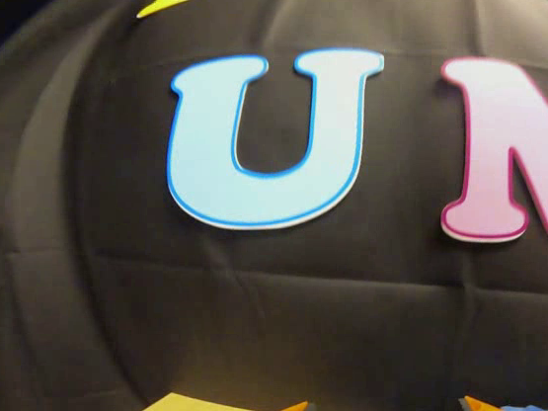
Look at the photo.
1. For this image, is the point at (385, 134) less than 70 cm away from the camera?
yes
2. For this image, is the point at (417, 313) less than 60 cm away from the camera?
yes
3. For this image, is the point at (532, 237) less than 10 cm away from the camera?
no
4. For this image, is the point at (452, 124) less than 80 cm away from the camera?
yes
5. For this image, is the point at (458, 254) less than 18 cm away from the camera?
no
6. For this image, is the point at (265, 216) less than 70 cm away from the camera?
yes
